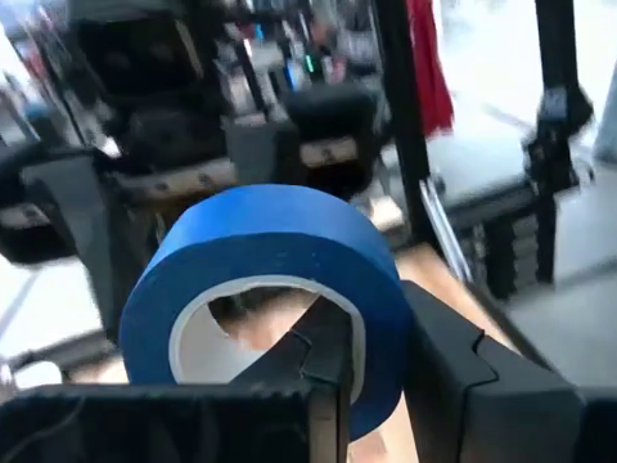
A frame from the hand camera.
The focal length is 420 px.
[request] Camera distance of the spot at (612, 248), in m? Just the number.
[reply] 1.659
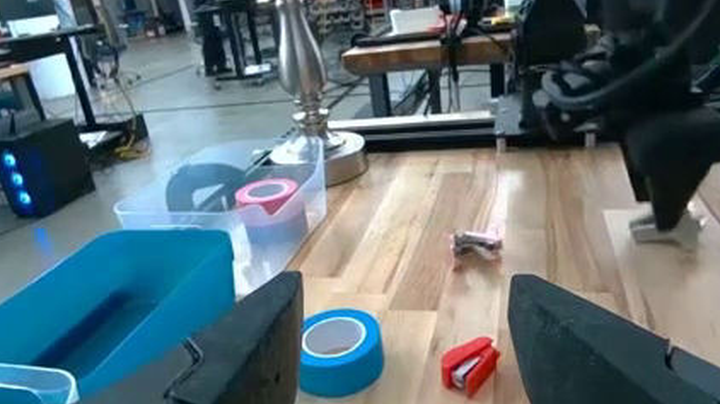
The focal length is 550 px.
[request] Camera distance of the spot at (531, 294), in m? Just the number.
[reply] 0.095
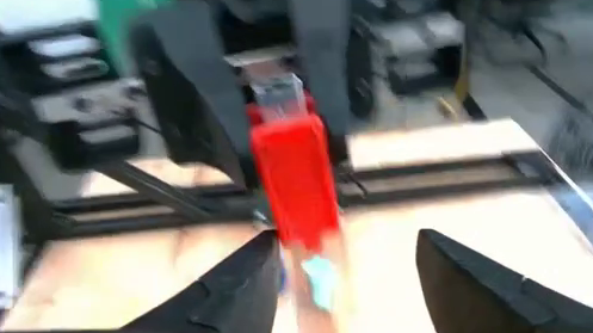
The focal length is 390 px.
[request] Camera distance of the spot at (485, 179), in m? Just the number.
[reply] 0.553
